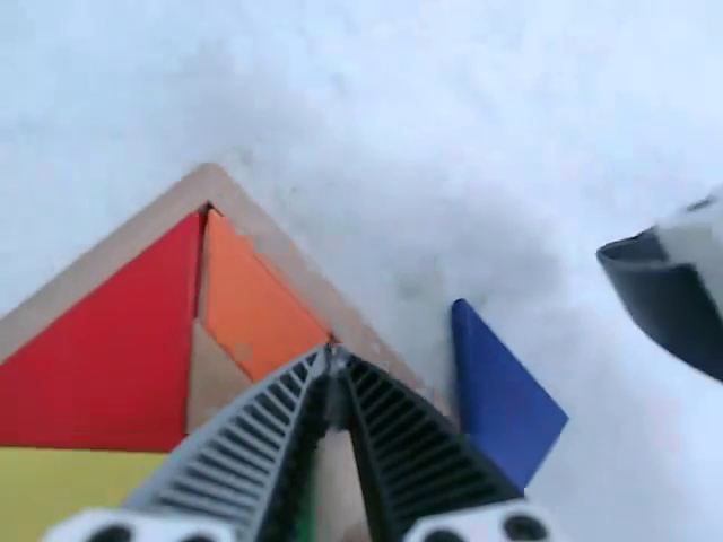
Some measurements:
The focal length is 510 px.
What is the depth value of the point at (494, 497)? It's 0.084 m away.
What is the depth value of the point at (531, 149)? It's 0.154 m away.
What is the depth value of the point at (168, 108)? It's 0.146 m away.
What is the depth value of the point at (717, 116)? It's 0.161 m away.
